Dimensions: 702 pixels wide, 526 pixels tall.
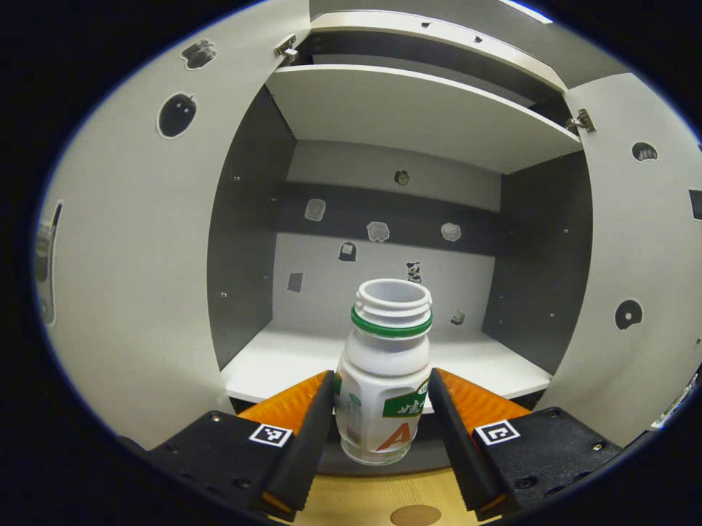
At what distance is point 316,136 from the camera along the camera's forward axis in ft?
1.335

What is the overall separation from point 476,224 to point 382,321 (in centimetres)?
45.8

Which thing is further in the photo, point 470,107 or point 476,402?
point 470,107

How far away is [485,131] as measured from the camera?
27.4 cm

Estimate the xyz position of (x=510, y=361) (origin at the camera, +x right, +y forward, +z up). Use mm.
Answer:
(270, 300, -198)

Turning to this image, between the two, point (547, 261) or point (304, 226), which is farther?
point (304, 226)

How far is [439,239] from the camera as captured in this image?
449 mm

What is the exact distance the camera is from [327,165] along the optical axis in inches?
17.03

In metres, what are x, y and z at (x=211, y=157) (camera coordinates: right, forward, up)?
(-0.127, 0.160, 0.105)

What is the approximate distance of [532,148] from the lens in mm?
267

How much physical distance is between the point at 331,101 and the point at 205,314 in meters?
0.352

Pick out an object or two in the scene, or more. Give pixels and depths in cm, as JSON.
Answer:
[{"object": "white plastic bottle", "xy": [385, 380], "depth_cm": 9.0}]

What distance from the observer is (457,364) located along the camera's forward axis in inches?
12.42

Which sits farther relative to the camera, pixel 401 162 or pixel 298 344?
pixel 401 162

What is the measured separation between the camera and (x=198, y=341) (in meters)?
0.169

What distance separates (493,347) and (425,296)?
0.410 m

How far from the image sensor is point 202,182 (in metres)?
0.160
